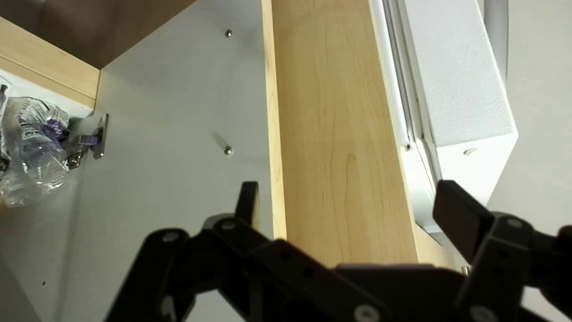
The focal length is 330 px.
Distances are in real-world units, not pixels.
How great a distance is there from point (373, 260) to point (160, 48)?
34.8 centimetres

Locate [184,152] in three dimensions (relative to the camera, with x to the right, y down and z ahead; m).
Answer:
(-0.103, -0.009, 0.326)

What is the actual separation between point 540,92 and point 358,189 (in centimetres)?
112.2

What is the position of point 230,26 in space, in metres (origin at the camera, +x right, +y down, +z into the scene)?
(-0.059, -0.139, 0.336)

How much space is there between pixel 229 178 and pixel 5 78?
0.32m

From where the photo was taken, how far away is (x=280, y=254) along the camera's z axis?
9.2 cm

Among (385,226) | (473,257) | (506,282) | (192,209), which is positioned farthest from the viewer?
(192,209)

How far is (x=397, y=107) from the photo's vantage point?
319mm

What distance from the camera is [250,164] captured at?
0.893 feet

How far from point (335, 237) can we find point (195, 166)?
0.475 ft

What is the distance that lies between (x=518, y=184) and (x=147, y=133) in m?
1.12

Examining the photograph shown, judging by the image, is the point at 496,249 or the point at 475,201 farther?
the point at 475,201

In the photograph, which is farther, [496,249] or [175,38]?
[175,38]

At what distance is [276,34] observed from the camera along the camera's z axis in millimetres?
378

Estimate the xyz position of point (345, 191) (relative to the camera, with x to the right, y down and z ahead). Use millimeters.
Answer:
(50, 26, 287)

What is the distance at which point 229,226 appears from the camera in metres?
0.11

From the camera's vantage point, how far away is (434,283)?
0.295 feet

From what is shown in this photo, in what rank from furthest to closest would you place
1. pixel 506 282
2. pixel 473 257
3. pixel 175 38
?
pixel 175 38
pixel 473 257
pixel 506 282

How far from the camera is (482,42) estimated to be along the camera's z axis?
0.30 m

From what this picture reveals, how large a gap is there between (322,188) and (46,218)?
0.41m

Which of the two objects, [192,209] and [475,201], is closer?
[475,201]

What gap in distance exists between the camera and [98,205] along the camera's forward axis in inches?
15.52

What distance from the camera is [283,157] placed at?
0.33 meters
